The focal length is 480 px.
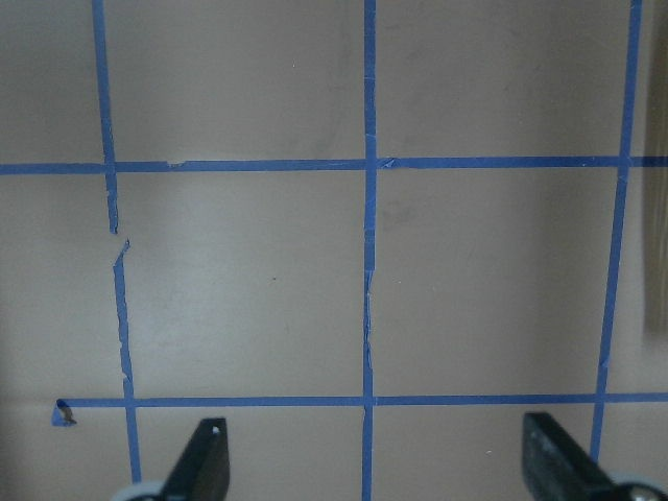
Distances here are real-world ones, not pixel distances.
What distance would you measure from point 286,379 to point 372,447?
0.383 feet

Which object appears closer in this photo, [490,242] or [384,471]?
[490,242]

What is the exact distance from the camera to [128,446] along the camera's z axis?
50.5 cm

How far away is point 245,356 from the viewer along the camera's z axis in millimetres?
487

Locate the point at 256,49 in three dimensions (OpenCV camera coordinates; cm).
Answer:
(-7.5, -17.7, 43.3)

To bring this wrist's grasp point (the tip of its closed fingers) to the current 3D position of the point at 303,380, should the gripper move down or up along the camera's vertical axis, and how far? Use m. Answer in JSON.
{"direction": "down", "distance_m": 0.076}

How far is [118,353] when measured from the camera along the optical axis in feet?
1.593

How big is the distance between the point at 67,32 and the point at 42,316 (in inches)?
10.66

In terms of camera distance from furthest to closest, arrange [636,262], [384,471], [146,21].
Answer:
[384,471]
[636,262]
[146,21]

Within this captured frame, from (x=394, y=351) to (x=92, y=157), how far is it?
0.344 metres

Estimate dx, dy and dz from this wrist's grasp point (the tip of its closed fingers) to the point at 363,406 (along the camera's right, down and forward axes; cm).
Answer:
(1.3, 10.4, 33.7)

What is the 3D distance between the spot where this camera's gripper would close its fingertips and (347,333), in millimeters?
324

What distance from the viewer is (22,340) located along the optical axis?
483 millimetres

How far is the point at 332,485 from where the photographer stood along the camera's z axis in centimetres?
51.4

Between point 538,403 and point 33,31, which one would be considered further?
point 538,403

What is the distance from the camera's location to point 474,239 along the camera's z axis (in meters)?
0.465

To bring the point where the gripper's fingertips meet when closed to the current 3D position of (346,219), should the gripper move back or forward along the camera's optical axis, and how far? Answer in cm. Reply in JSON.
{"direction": "forward", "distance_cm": 30.2}

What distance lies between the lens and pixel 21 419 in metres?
0.499

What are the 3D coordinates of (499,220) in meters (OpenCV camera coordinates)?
(0.152, -0.025, 0.462)

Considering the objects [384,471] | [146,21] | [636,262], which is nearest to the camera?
[146,21]

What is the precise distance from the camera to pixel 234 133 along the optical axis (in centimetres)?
44.6

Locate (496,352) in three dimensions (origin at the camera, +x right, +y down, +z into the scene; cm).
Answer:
(15.7, 10.6, 48.7)

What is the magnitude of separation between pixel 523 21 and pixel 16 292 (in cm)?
54.3

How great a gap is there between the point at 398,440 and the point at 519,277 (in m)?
0.210

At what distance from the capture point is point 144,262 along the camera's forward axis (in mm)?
468

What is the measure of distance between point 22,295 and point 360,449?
14.73 inches
